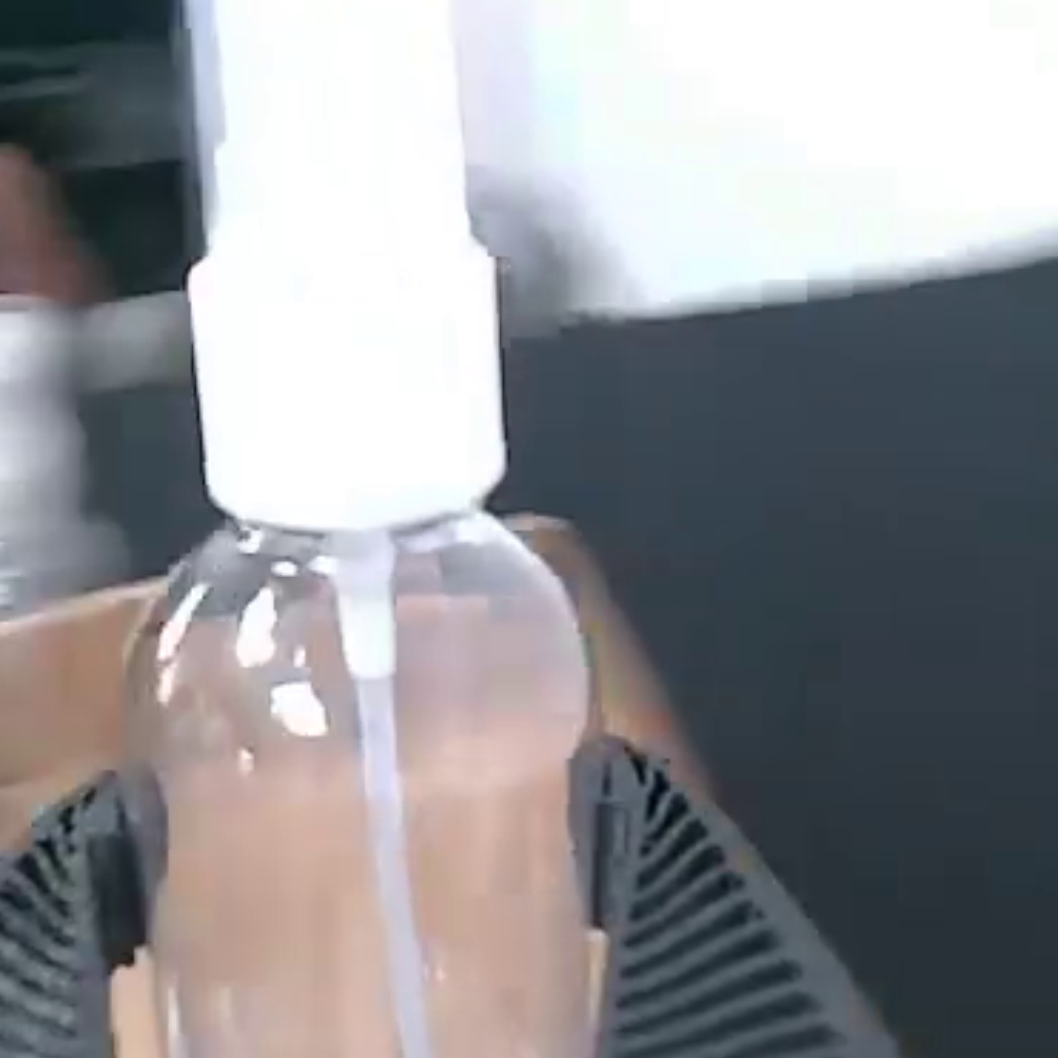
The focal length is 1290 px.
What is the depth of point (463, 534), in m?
0.11
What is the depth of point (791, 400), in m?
0.42
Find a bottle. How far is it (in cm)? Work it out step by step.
Pixel: (363, 682)
Endpoints: (166, 593), (566, 593)
Size in pixels = 566 − 166 = 400 px
Actual size ≈ 3.6 cm
Depth = focal length × actual size ÷ size in pixels = 1290 × 3.6 ÷ 400 = 11.6 cm
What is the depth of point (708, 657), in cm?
34.3
